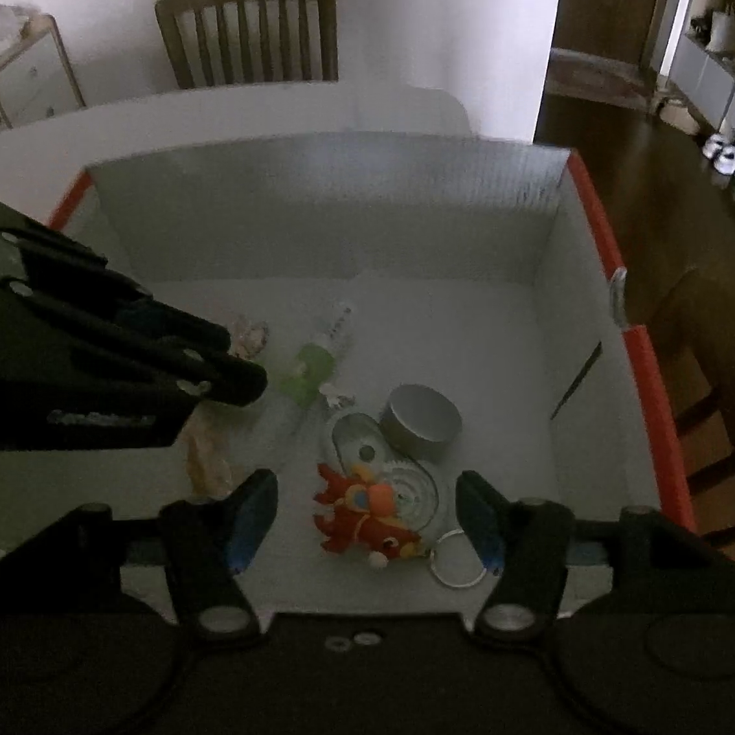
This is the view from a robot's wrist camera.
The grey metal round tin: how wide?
3.6 centimeters
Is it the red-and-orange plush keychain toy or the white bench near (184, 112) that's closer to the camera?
The red-and-orange plush keychain toy
